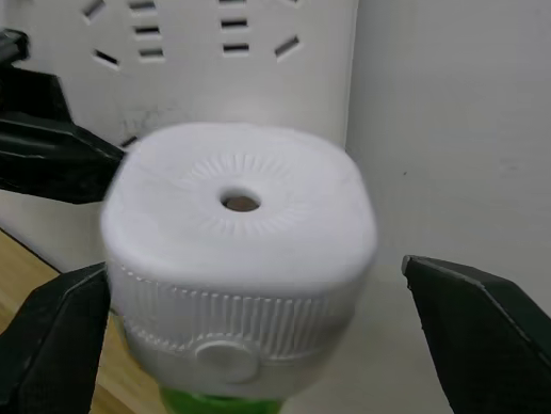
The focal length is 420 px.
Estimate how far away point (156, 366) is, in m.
0.092
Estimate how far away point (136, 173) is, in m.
0.091
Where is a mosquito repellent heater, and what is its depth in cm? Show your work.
Position in the image: (241, 247)
Opposite edges: (110, 294), (373, 259)
Apparent size = √((373 - 110)² + (294 - 259)²) = 265 px
Actual size ≈ 5.2 cm
Distance from the camera = focal length × actual size / apparent size = 420 × 5.2 / 265 = 8.2 cm
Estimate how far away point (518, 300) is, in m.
0.072
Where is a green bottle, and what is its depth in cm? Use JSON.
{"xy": [221, 412], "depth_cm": 10.2}
